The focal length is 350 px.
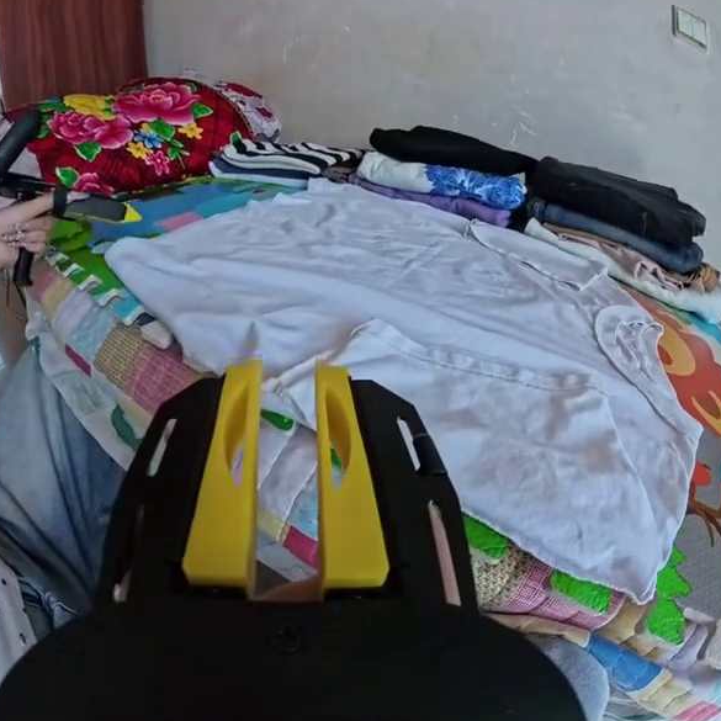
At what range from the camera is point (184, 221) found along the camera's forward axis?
588 millimetres

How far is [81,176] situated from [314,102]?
34.23 inches

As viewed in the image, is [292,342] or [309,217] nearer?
[292,342]

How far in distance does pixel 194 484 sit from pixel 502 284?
49.1 cm

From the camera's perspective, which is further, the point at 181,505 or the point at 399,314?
the point at 399,314

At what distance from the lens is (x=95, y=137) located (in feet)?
2.12

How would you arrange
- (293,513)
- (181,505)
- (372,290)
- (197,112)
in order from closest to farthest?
(181,505) → (293,513) → (372,290) → (197,112)

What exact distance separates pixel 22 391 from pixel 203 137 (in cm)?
91.0

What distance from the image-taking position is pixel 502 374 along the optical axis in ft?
1.03

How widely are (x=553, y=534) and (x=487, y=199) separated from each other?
2.286 ft

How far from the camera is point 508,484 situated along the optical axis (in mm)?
209

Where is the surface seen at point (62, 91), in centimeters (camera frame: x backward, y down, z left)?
(-84.5, -120.2, 119.5)

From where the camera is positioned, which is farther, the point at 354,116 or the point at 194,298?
the point at 354,116

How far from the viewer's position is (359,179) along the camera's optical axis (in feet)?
2.75

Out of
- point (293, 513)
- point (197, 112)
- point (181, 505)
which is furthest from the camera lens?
point (197, 112)

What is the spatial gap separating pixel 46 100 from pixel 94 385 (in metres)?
1.11

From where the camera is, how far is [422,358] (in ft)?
1.03

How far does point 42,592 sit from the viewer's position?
21.4cm

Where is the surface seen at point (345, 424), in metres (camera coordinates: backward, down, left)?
(-0.093, 0.017, 0.004)

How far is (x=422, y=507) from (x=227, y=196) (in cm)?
86.0

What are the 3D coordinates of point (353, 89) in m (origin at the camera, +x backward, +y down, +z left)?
(-1.006, -0.936, -0.020)

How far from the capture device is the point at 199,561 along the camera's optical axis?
5.4 cm

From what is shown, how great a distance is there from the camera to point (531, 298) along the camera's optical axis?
0.45 m
